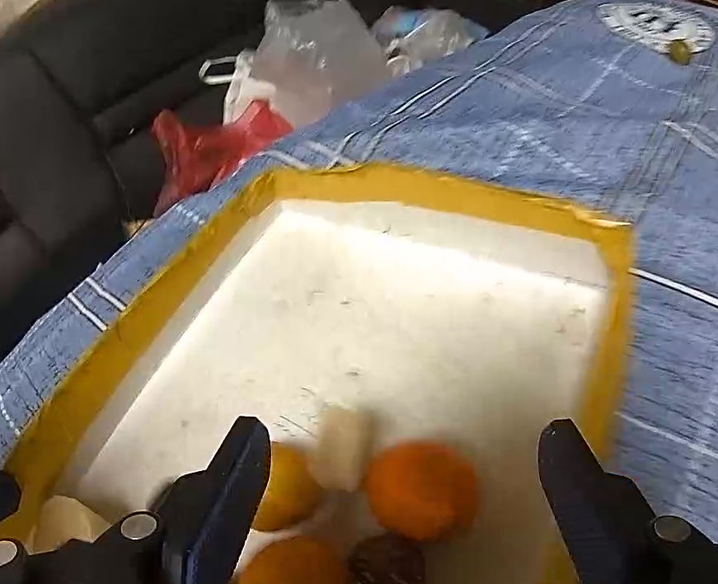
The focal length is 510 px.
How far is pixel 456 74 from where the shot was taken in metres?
0.36

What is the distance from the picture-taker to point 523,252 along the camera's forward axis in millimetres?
216

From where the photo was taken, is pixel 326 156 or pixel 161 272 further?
pixel 326 156

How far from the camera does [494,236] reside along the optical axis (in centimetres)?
21.9

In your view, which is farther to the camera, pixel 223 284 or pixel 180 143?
pixel 180 143

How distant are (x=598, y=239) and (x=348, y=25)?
1.969 feet

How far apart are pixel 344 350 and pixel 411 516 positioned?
0.09 m

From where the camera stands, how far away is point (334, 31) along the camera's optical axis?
63.3 cm

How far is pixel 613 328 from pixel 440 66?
29.2 cm

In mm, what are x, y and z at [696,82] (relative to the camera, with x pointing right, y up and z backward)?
(273, 174, -322)

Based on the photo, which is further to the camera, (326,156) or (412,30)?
(412,30)

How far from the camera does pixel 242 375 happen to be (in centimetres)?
21.7

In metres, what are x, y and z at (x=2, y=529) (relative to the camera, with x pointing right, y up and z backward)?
(-0.148, -0.095, -0.152)

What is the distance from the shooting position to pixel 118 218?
31.42 inches

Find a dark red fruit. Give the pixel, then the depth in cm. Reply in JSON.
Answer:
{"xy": [386, 563], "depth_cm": 13.5}

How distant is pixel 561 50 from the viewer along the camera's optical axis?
36.9cm

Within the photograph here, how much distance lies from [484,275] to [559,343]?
48 mm

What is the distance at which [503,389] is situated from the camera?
192 mm
